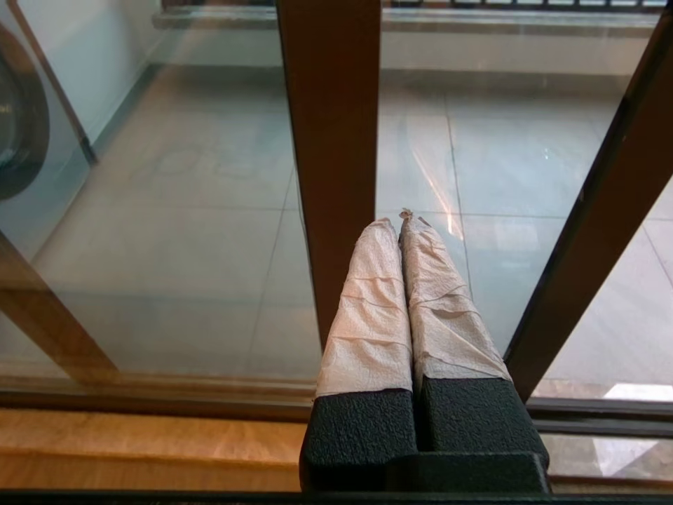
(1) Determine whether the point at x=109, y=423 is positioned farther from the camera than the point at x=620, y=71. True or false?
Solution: true
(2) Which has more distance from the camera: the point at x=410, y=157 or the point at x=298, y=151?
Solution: the point at x=410, y=157
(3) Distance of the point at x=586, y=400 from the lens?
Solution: 41.2 inches
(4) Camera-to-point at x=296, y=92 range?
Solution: 16.3 inches
